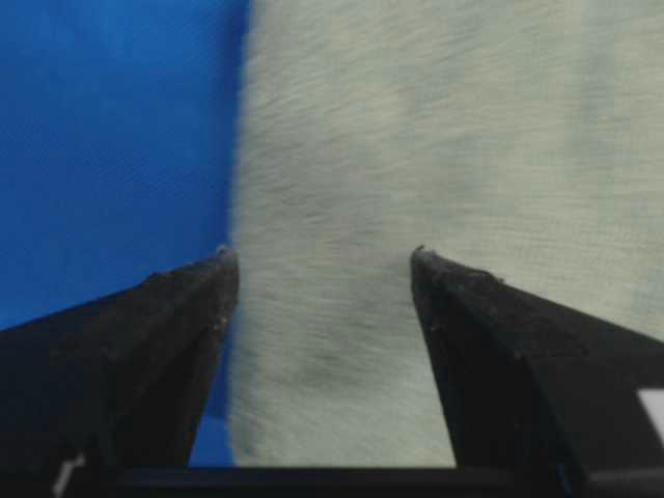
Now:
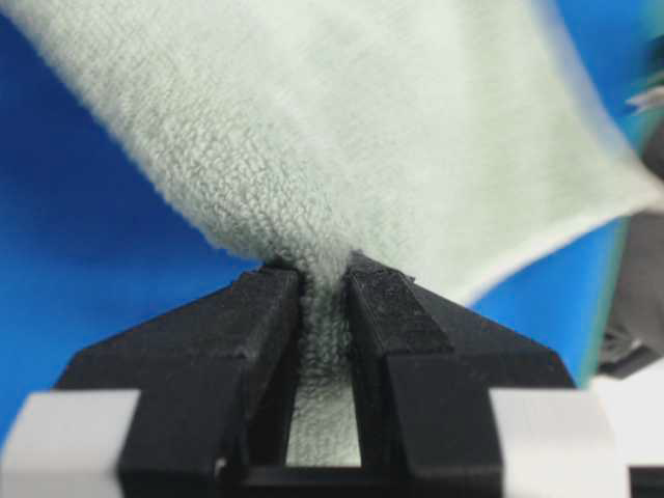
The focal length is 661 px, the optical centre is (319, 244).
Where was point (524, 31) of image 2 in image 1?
out of view
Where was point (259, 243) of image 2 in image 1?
moved
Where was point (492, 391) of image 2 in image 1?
on the gripper
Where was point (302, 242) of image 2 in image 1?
moved
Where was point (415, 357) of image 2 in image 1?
on the gripper
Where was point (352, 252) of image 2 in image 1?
moved
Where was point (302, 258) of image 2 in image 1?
moved
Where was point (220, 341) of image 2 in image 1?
on the gripper
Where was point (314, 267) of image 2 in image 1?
moved
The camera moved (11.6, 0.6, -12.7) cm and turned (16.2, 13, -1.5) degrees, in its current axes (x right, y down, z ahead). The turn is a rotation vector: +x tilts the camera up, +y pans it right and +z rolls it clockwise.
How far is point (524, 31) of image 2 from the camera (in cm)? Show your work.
Match in image 1: out of view, so can't triangulate
Depth ≈ 27.0 cm
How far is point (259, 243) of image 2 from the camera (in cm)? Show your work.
Match in image 1: it moved, so can't triangulate
Depth ≈ 13.9 cm
